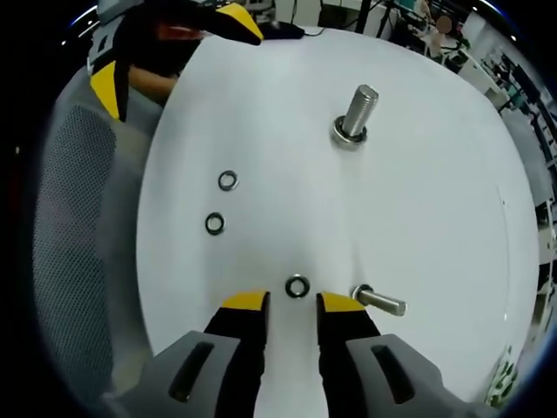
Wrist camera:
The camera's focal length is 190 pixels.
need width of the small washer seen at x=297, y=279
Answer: 1.8 centimetres
